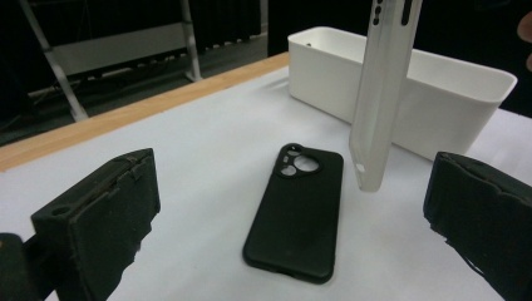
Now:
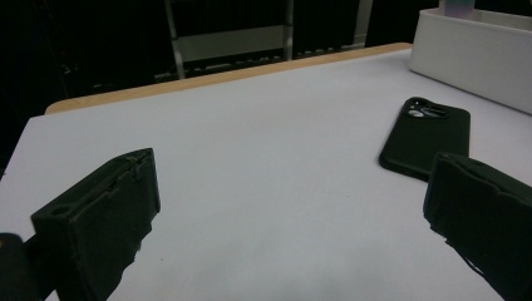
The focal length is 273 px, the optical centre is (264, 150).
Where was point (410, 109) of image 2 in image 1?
[283, 164]
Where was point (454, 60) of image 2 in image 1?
[327, 90]
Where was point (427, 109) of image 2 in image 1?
[300, 160]
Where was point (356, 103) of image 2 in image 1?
[229, 158]
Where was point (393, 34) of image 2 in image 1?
[291, 28]
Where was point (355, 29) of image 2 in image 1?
[261, 18]
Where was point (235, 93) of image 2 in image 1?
[79, 166]
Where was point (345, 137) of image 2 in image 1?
[208, 220]
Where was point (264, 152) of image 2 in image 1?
hidden
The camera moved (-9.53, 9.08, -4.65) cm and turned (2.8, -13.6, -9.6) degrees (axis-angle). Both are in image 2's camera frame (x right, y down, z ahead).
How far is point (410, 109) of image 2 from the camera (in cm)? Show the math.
In image 1: (283, 164)
Lens distortion: small
With the camera's turn undone = (283, 164) rotated by (-2.8, 13.6, 9.6) degrees = (346, 187)
Parallax in y = 187 - 109 = 78 px
Pixels from centre = 187 - 150 = 37 px
Depth = (focal length × move down - pixels from centre × move ahead) / parallax = (273 × 9.08 - 37 × (-4.65)) / 78 = (2478.84 - (-172.05)) / 78 = 2650.89 / 78 = 34.0 cm
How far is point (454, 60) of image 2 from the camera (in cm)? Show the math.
In image 1: (327, 90)
Lens distortion: small
With the camera's turn undone = (327, 90) rotated by (-2.8, 13.6, 9.6) degrees = (409, 117)
Parallax in y = 117 - 60 = 57 px
Pixels from centre = 117 - 150 = -33 px
Depth = (focal length × move down - pixels from centre × move ahead) / parallax = (273 × 9.08 - (-33) × (-4.65)) / 57 = (2478.84 - 153.45) / 57 = 2325.39 / 57 = 40.8 cm
